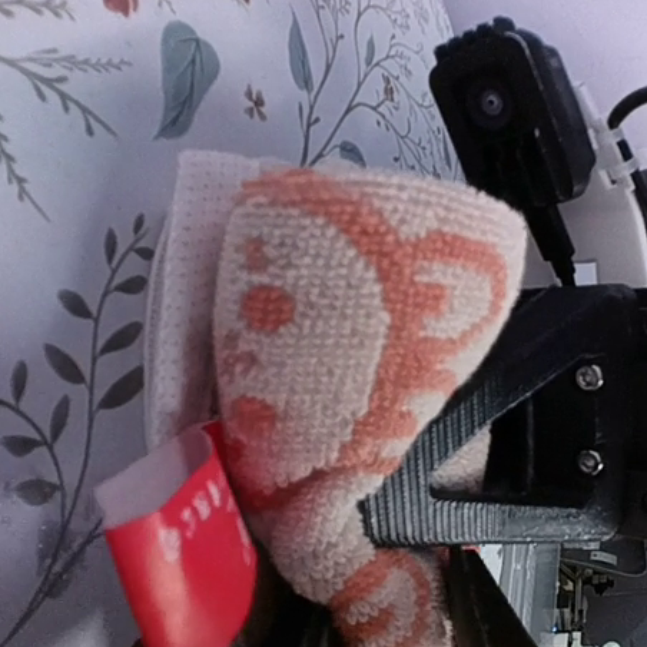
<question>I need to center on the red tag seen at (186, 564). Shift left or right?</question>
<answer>Left</answer>
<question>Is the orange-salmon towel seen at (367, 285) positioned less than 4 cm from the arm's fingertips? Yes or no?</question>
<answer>No</answer>
